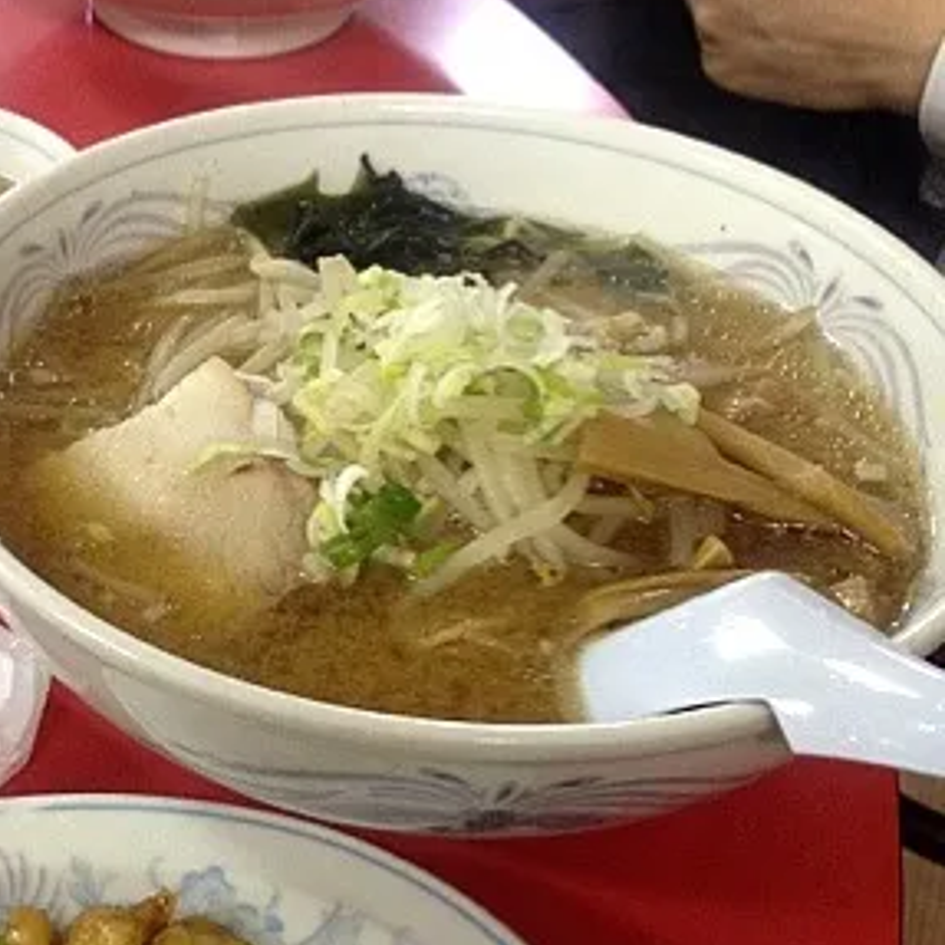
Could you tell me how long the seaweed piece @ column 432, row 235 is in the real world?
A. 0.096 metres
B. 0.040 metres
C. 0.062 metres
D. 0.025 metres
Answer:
A
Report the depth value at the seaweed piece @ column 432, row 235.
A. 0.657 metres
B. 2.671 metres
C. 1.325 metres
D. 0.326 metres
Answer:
A
